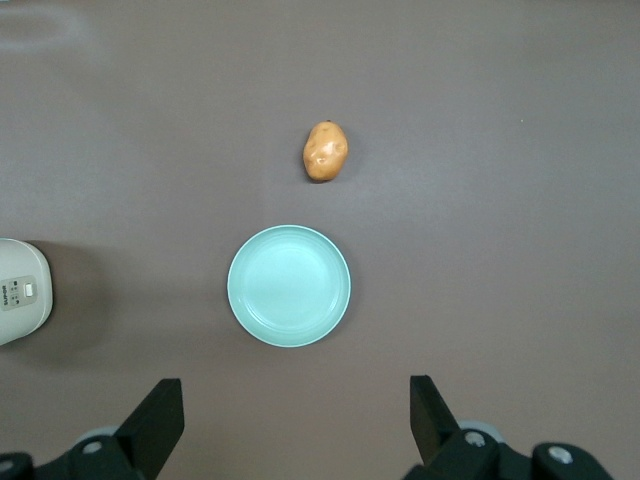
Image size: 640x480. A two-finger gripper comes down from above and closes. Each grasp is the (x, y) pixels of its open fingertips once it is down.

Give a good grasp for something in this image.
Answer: [[300, 142], [350, 162]]

